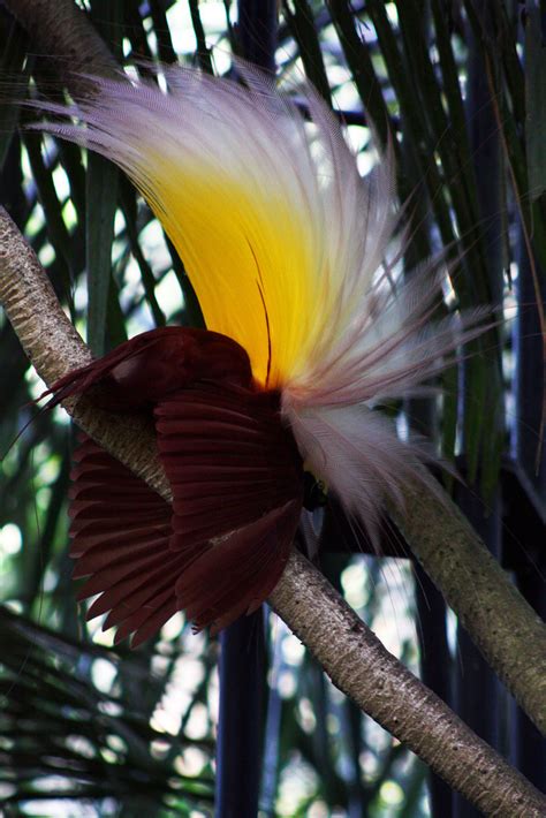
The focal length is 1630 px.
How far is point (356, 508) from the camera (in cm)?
141.3
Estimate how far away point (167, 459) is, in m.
1.194
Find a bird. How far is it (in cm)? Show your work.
Pixel: (252, 347)
Endpoints: (215, 628), (271, 80)
Apparent span = sqrt((271 - 215)**2 + (628 - 80)**2) = 551 px
True span ~ 45.0 cm
Depth = focal length * true span / apparent span = 1630 * 45.0 / 551 = 133.1 cm
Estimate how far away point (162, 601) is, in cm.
130.8
